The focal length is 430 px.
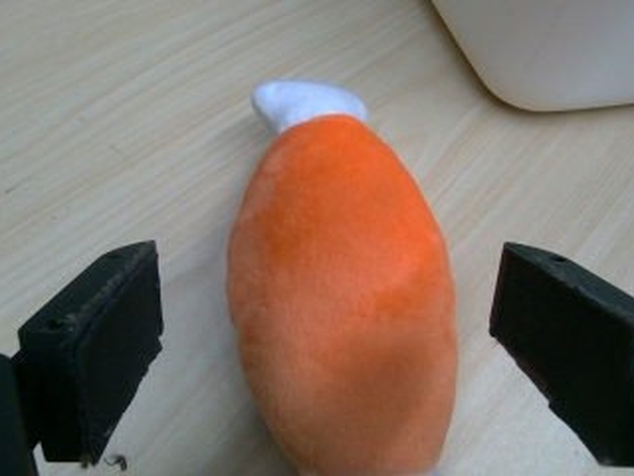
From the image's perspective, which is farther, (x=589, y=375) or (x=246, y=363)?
(x=246, y=363)

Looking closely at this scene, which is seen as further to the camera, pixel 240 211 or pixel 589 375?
pixel 240 211

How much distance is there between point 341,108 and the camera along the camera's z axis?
176mm

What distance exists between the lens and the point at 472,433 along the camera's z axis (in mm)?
157

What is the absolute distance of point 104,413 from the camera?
6.7 centimetres

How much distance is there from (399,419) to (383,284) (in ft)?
0.119

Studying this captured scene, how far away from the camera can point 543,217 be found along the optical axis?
0.208 m

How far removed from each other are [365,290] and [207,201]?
0.321 ft

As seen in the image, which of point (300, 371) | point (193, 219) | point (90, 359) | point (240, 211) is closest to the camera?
point (90, 359)

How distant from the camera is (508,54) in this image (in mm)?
214

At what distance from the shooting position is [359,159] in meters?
0.146

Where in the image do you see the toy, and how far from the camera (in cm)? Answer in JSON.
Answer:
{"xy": [345, 288], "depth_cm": 12.4}

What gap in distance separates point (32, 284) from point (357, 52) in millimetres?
206

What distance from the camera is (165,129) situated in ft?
0.686

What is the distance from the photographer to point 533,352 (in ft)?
0.287

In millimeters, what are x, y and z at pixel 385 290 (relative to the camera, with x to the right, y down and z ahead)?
(19, 15, 125)

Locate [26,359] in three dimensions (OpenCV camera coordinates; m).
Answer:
(-0.043, 0.018, 0.060)

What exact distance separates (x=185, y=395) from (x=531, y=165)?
0.195 metres
